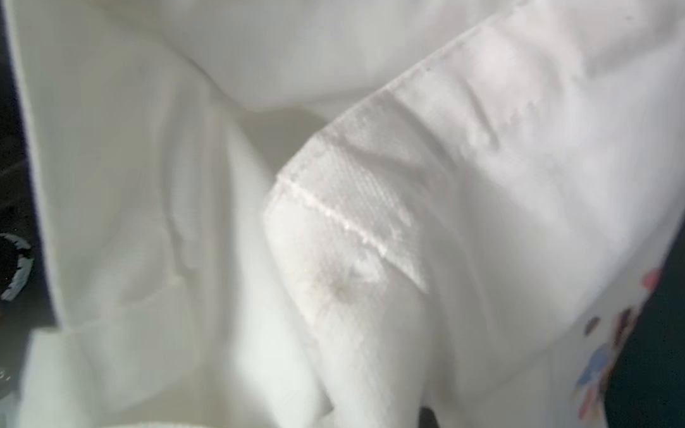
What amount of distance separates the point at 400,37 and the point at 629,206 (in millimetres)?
86

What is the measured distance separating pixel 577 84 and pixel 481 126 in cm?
3.0

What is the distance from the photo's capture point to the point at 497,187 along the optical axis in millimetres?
116

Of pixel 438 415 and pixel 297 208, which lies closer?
pixel 297 208

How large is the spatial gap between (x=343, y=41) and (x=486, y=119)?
0.150 ft

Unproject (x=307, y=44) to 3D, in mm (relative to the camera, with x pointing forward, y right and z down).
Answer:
(122, -9, -45)

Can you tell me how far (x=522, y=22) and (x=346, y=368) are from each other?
0.093m

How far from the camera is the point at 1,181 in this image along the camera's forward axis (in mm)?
116

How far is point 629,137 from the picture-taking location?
0.392 ft

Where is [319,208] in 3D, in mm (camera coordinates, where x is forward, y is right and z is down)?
(98, -5, -1)

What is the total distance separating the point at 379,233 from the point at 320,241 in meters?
0.013

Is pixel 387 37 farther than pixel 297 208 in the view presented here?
Yes

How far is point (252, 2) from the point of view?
0.365 ft

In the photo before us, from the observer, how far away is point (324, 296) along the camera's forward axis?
0.307ft

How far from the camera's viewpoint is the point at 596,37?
11.0 cm

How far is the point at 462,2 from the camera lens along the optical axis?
0.443 feet

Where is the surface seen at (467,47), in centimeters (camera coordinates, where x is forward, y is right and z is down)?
(11.0, 3.4, -4.2)

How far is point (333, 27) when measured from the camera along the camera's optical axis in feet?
0.392

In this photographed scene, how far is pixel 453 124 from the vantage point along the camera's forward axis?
0.366 ft

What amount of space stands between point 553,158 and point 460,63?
3.8 centimetres
